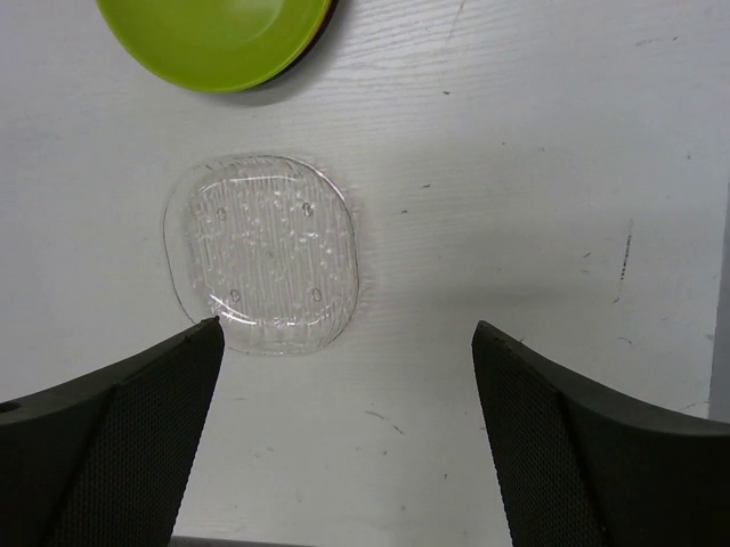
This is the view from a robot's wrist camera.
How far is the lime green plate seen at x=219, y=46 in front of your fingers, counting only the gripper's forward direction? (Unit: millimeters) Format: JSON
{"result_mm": 208}
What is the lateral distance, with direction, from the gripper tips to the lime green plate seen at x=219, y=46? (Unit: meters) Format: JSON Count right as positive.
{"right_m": -0.087}
